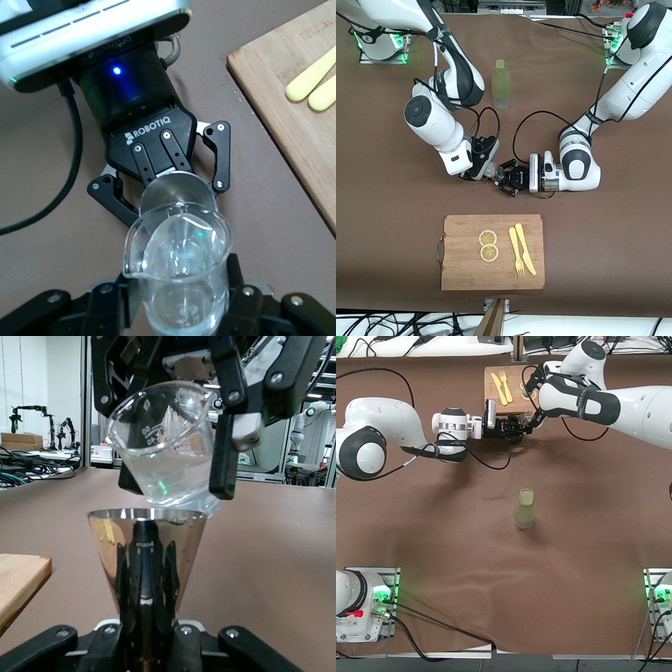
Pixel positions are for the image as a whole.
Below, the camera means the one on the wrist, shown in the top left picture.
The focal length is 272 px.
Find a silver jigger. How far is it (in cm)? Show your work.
Pixel: (176, 192)
Edge pixels: (142, 194), (211, 189)
Apparent span = √((211 - 142)² + (194 - 189)²) = 69 px
Actual span ≈ 4.6 cm
Distance = focal length × actual span / apparent span = 272 × 4.6 / 69 = 18.1 cm
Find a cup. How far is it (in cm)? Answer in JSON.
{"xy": [178, 269], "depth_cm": 12.9}
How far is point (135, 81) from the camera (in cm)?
17.6
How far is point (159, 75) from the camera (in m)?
0.185
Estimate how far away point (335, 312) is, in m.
0.255
